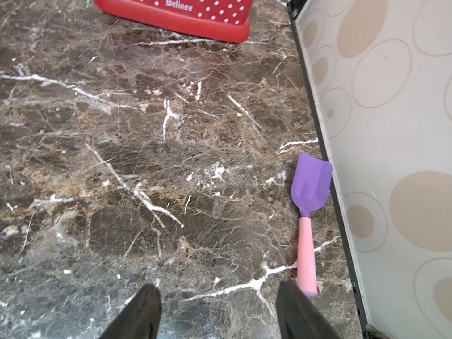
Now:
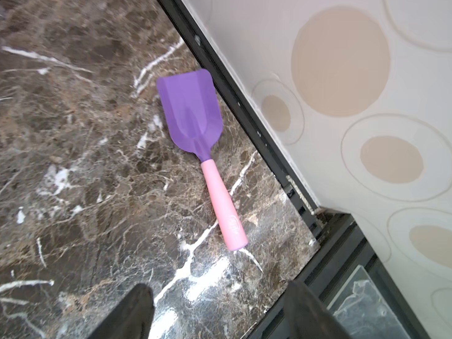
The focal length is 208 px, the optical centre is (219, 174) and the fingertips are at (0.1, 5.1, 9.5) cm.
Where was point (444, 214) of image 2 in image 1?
out of view
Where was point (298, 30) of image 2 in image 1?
[407, 174]
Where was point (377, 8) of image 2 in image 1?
out of view
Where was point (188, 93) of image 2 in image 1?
[312, 170]
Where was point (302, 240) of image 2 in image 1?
[352, 334]
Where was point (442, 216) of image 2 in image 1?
out of view
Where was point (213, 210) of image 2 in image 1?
[295, 254]
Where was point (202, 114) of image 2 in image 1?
[314, 188]
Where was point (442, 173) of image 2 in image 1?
out of view
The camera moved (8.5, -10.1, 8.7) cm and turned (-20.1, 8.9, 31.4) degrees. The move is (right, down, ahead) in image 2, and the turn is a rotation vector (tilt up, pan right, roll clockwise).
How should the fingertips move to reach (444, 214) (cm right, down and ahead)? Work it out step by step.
Match in image 1: out of view, so can't triangulate
Estimated depth ≈ 21.4 cm
Right of the camera ≈ 23.4 cm
Down from the camera ≈ 3.8 cm
From the fingertips = (right, down, depth) − fingertips = (23.4, 3.8, 21.4) − (0.1, 5.1, 9.5) = (23.3, -1.3, 11.9) cm
Between the fingers? no
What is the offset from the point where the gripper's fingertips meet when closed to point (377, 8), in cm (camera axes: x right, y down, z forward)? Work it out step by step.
Match in image 1: out of view, so can't triangulate
Estimated depth ≈ 16.7 cm
Right of the camera ≈ 12.8 cm
Down from the camera ≈ -12.5 cm
From the fingertips = (right, down, depth) − fingertips = (12.8, -12.5, 16.7) − (0.1, 5.1, 9.5) = (12.7, -17.6, 7.2) cm
Between the fingers? no
